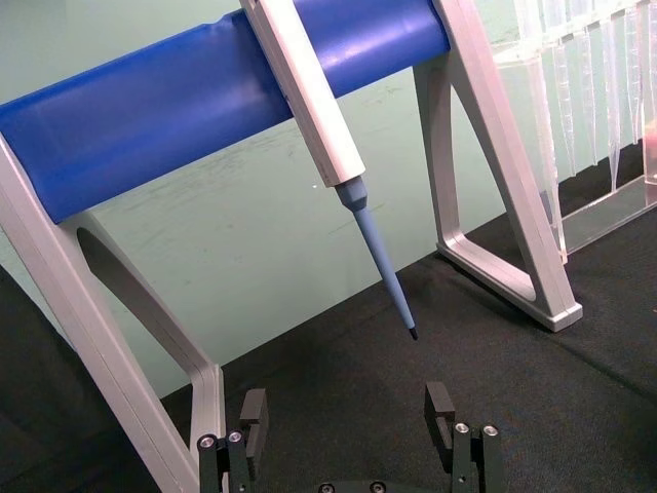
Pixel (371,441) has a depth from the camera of 275 mm.
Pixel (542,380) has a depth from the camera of 269 mm.
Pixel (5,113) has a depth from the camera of 218 mm.
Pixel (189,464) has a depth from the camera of 248 mm.
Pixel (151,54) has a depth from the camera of 227 mm.
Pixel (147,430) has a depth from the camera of 239 mm.
